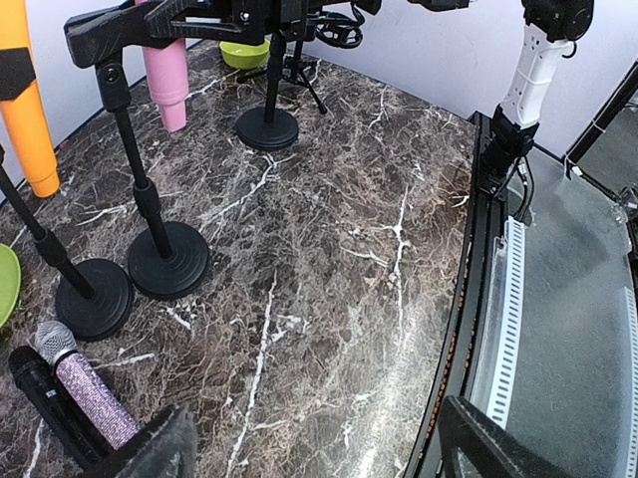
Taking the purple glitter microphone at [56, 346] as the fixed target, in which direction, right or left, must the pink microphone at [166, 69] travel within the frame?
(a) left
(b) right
a
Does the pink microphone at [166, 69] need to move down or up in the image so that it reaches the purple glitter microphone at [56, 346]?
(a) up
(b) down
b
